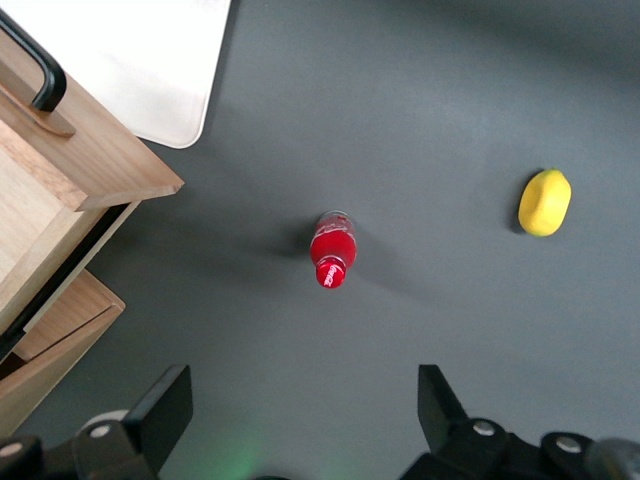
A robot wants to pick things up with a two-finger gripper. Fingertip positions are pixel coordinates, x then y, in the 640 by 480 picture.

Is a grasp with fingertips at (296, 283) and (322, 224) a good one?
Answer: No

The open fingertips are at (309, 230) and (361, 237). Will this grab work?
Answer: No

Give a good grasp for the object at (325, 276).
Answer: [[307, 256], [358, 261]]

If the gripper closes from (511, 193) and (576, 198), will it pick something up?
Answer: Yes

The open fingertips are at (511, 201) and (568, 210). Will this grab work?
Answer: Yes

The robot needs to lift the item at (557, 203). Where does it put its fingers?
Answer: [[513, 193], [569, 211]]

